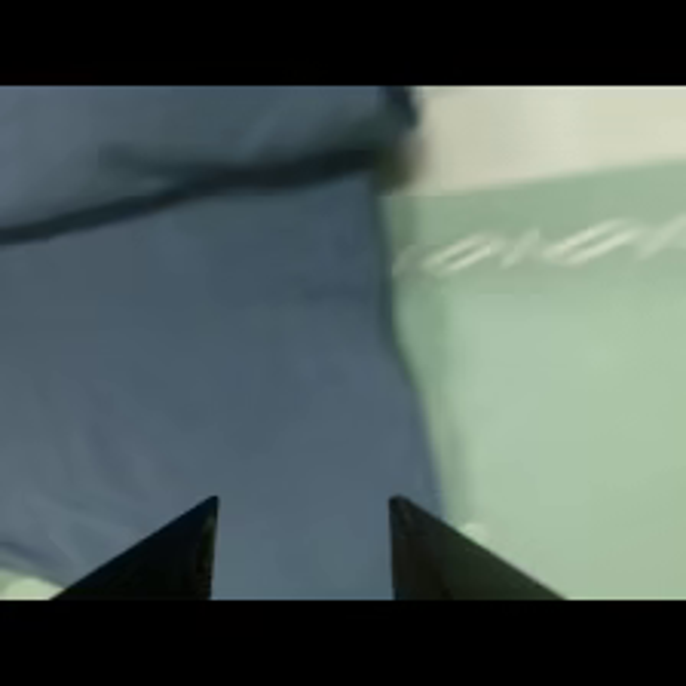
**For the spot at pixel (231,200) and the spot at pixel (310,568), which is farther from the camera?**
spot at pixel (310,568)

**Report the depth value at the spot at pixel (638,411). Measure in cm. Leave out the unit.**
19.5

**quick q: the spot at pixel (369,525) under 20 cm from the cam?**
No.

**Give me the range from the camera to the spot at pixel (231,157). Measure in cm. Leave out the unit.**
24.4

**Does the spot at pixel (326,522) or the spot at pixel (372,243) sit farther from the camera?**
spot at pixel (326,522)

